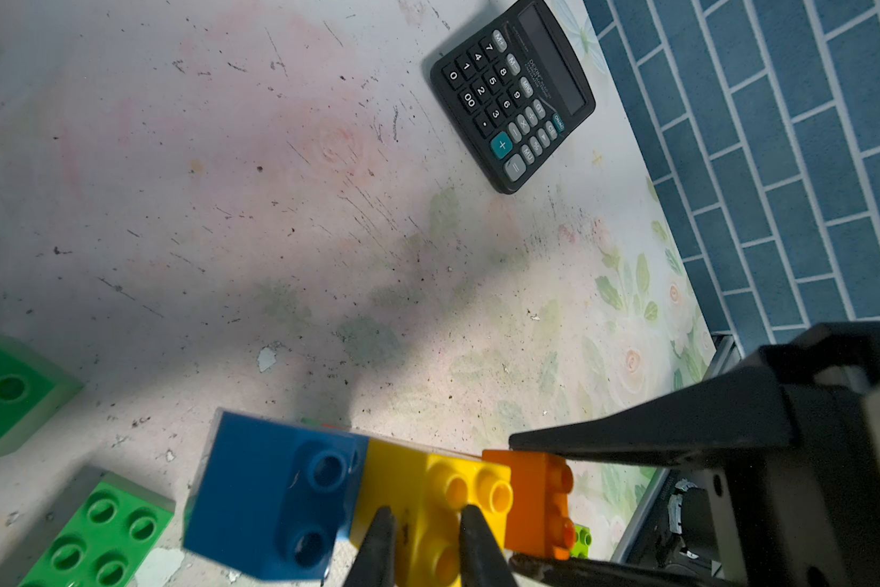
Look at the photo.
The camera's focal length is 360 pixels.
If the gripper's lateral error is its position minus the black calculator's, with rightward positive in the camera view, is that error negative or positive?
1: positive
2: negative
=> 2
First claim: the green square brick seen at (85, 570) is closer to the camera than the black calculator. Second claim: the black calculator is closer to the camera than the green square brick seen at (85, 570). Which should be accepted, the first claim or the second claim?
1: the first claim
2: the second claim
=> 1
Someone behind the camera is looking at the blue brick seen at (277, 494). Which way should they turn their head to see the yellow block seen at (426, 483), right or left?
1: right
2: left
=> 1
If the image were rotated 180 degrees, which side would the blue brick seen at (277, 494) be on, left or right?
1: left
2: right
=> 2
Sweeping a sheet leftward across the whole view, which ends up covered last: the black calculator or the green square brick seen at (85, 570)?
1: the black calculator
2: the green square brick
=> 2
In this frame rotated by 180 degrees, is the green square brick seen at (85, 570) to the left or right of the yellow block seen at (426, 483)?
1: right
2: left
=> 1
